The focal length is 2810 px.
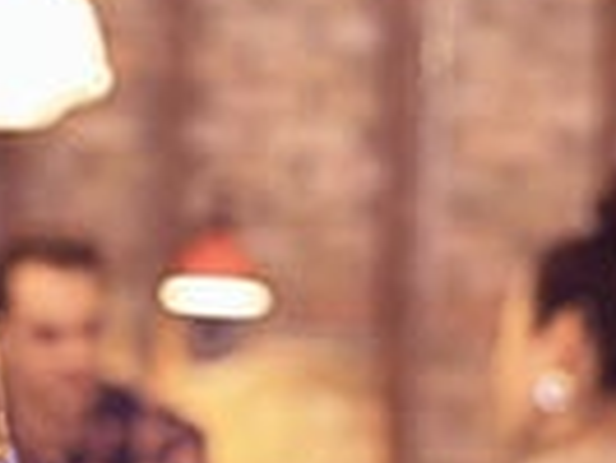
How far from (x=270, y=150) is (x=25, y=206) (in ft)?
2.28

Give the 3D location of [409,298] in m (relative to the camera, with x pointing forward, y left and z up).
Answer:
(8.01, -0.29, -0.19)

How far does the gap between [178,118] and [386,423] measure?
3.36ft

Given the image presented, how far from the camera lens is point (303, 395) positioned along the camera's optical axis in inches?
311

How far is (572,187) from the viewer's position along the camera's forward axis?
8.11 m

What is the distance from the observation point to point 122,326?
25.7 feet

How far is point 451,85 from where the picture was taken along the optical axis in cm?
810

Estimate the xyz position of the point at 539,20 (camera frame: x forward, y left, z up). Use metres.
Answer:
(8.14, -0.67, 0.61)

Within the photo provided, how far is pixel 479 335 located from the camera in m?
8.04

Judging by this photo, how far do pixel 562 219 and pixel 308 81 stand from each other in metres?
0.82

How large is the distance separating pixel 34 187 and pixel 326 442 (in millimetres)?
1062

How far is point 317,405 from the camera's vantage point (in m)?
7.91

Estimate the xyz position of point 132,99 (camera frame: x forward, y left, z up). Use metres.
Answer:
(7.96, 0.48, 0.36)

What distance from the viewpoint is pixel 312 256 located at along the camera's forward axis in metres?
7.99

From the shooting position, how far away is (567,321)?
3486 millimetres

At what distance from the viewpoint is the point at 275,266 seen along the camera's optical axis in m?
7.95
